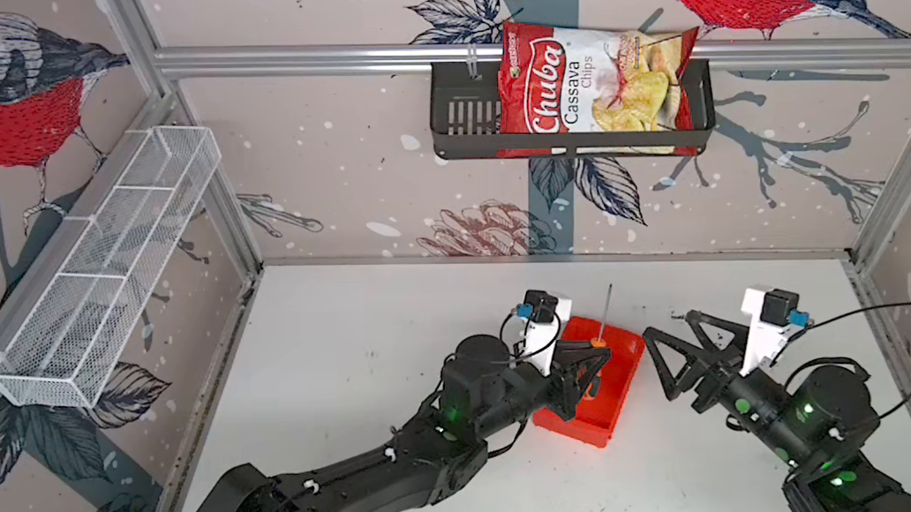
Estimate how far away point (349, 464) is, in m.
0.561
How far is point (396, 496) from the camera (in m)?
0.575
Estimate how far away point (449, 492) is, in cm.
66.0
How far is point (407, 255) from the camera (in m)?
1.268
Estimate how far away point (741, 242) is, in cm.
126.3
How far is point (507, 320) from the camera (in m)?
0.713
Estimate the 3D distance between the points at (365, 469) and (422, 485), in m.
0.067
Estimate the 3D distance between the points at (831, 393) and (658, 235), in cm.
70.3
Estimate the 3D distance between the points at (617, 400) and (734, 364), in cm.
33.4
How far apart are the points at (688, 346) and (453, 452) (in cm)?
26.4
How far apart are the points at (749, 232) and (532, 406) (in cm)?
70.5
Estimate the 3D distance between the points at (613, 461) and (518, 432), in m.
0.268
